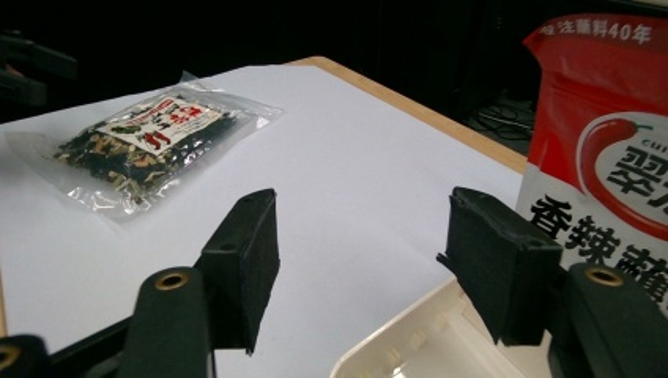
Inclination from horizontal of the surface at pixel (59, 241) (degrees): 0
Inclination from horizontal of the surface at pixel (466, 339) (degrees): 4
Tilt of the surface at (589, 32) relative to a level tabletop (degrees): 88
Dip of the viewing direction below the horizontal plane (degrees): 41
